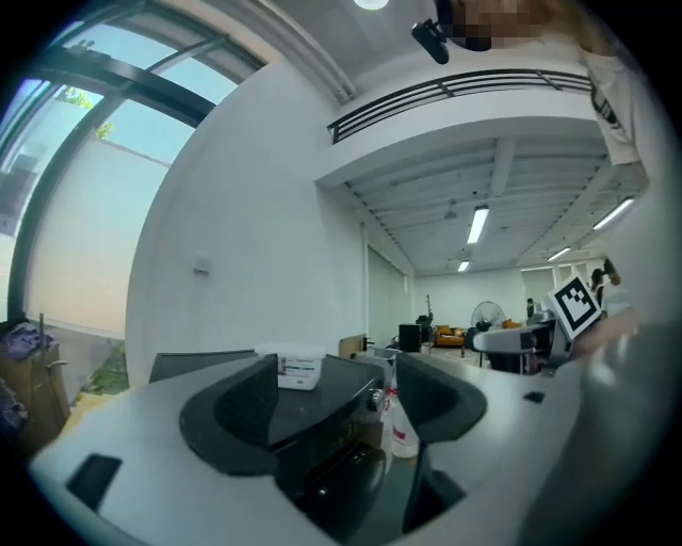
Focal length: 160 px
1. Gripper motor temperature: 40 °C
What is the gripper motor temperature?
40 °C
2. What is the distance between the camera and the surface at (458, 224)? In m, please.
2.48
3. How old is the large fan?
I can't tell the fan's age from the photo.
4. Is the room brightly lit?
Yes, the room is bright, with daylight from the large window and ceiling lights on.
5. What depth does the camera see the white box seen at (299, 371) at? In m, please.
0.32
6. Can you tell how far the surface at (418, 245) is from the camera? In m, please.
3.61
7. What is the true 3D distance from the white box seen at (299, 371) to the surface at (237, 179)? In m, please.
1.23
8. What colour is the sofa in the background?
The sofa in the background is orange.
